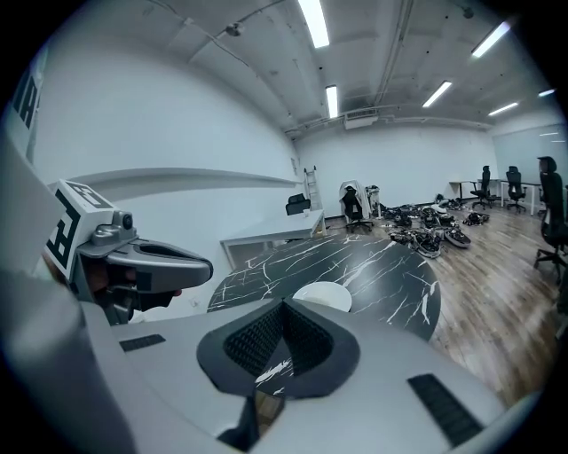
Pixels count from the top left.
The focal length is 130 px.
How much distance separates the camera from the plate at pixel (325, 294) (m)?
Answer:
0.33
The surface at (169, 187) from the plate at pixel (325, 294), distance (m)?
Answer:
1.35
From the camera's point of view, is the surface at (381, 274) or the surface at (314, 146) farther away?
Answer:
surface at (314, 146)
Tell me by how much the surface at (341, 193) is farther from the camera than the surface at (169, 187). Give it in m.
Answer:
1.64
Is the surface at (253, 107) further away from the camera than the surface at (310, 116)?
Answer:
No.
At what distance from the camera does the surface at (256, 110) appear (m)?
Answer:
2.17
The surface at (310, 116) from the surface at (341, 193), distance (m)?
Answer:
2.63
